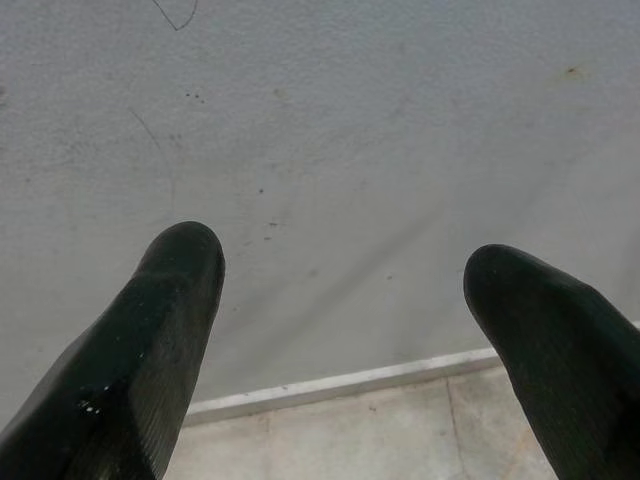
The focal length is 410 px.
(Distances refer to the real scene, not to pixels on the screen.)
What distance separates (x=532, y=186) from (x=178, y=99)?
0.287 meters

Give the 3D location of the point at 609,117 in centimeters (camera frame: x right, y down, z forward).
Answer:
(21.4, -9.2, 30.2)

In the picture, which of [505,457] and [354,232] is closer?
[354,232]

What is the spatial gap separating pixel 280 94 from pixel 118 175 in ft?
0.351

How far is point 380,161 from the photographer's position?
285mm

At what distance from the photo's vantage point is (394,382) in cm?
72.7

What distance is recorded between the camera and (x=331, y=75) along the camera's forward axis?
0.226 metres

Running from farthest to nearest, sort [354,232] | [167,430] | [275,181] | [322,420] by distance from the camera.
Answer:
1. [322,420]
2. [354,232]
3. [275,181]
4. [167,430]

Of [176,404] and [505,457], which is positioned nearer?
[176,404]

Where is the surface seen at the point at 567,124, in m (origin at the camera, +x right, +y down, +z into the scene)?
(0.180, -0.086, 0.299)

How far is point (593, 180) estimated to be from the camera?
13.98 inches

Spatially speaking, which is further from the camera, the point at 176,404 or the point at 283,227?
the point at 283,227

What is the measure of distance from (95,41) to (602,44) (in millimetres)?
288

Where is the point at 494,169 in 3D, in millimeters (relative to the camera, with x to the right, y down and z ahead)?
(134, -56, 318)

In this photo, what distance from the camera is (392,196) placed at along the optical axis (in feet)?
1.041

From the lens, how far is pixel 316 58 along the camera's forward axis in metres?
0.216

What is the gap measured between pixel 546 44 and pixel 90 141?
0.883 feet

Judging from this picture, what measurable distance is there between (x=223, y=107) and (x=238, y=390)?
0.493m

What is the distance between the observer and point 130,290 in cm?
7.0

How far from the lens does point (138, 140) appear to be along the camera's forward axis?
22.6 cm

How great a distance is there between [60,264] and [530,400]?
306 mm

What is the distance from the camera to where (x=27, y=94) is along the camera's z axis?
0.195 metres

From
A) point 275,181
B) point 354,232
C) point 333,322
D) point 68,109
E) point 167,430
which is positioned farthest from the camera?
point 333,322
